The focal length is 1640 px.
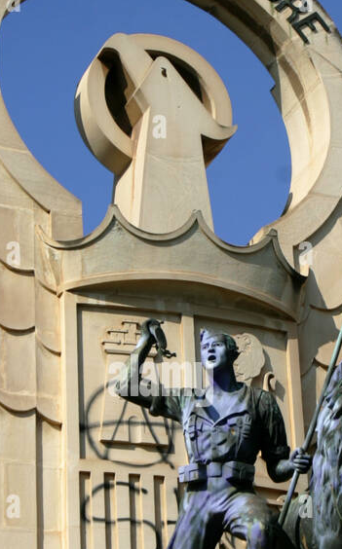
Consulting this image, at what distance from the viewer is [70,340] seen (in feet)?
56.7

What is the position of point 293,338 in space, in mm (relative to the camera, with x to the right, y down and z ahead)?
(1372, 711, 18350)

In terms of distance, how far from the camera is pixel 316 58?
20.3 m

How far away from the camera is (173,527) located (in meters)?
16.7

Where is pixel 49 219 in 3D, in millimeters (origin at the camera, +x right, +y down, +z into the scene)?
(-1326, -596, 17983)

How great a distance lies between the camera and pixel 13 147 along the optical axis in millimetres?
18274

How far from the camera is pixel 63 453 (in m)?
16.8

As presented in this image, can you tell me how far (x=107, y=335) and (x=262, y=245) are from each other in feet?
6.90

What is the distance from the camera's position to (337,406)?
1383cm

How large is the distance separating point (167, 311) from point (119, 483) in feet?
6.69

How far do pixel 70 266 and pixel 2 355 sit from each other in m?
1.22

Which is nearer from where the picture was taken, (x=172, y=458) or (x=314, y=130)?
(x=172, y=458)

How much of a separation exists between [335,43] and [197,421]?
7.49m

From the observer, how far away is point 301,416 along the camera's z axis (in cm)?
1791

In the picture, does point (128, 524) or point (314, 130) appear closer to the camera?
point (128, 524)

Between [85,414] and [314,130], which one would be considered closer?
[85,414]

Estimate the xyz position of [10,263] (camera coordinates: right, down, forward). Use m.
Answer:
(-1.72, -0.12, 17.62)

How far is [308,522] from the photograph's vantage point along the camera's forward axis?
14.0 metres

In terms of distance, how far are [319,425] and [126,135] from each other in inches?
255

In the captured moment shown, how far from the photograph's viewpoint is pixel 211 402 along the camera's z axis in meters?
14.8

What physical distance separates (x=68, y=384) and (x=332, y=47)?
19.9 feet
